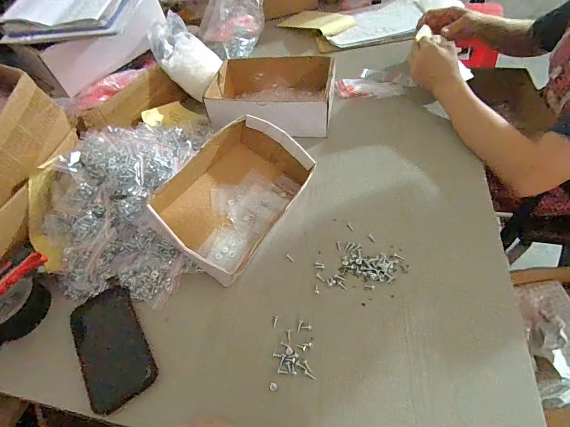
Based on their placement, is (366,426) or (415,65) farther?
(415,65)

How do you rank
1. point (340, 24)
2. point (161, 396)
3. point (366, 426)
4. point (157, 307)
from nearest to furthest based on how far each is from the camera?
point (366, 426), point (161, 396), point (157, 307), point (340, 24)

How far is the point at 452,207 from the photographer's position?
1.817 feet

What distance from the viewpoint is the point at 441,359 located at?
40.8 centimetres

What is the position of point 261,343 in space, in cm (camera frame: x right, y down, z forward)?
(-3.2, 16.8, 43.7)

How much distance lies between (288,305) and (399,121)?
1.565ft

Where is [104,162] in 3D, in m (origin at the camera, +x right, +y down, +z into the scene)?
(-0.300, -0.085, 0.541)

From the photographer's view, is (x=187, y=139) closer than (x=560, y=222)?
Yes

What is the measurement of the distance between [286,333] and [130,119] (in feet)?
1.840

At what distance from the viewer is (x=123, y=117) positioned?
69.1cm

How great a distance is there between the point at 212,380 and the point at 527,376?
360mm

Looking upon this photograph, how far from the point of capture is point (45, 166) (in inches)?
21.02

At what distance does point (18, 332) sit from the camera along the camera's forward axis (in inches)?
19.03

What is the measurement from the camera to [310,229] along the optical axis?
0.550 metres

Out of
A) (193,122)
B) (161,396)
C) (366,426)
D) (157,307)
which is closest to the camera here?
(366,426)

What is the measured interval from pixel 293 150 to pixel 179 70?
0.379 meters

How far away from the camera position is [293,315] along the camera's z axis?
45.5cm

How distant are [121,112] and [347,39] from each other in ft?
2.139

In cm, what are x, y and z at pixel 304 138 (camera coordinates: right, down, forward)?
(3.9, -15.5, 68.2)

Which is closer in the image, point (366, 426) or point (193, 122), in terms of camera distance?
point (366, 426)

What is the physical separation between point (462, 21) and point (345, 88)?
0.306 m

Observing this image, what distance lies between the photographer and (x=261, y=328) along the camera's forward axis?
0.449m

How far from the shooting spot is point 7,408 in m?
0.499
